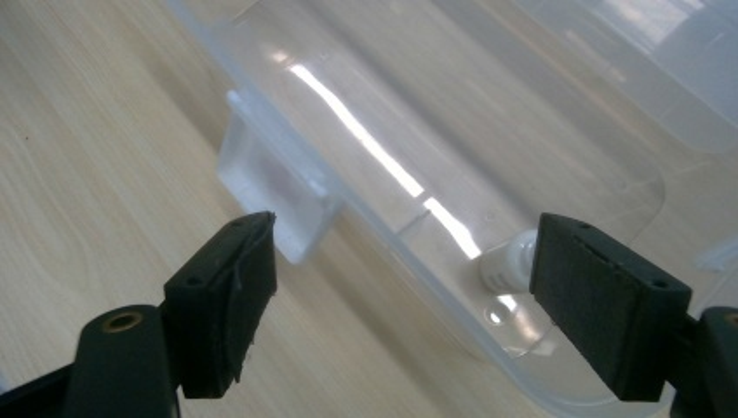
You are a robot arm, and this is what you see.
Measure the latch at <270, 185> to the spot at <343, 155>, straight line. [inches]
3.1 in

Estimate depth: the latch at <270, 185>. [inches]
7.3 in

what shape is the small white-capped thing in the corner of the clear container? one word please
cylindrical

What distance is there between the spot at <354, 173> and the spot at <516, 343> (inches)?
5.7 in

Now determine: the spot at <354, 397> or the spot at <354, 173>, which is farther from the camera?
the spot at <354, 173>

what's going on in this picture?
a dark two-fingered gripper is above a clear plastic box on a light wood-grain surface, with a small white-capped item inside the box.

